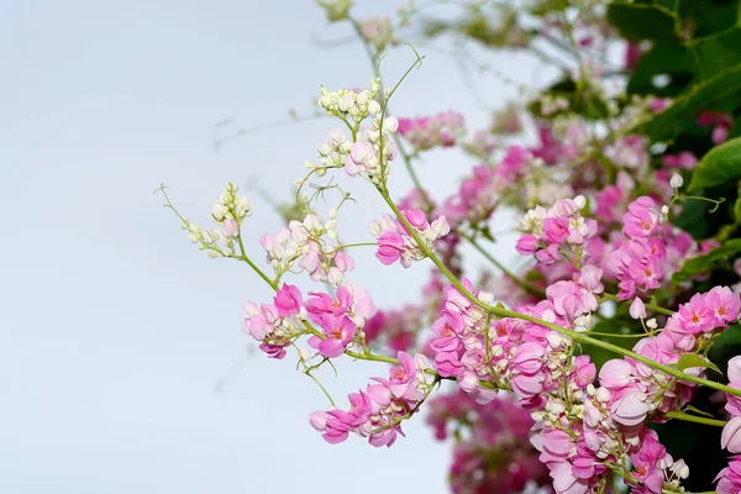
> Which is nearer in depth, the spot at pixel (734, 87) or the pink bloom cluster @ (315, 310)?
The pink bloom cluster @ (315, 310)
> In this picture, how far from the camera is the pink flower @ (571, 299) (cm)?
50.2 cm
> Could you check which is nearer to the camera, the spot at pixel (720, 171) or the spot at pixel (373, 169)?
The spot at pixel (373, 169)
> What's the depth to the blossom sprig @ (380, 405) (cm)?
49.9 cm
> Next, the distance between the blossom sprig @ (380, 405) and the pink bloom cluster @ (315, 310). Give it in cm.
4.1 cm
> So how far away from us is the spot at pixel (451, 347) in this picture (cm)?
49.9 cm
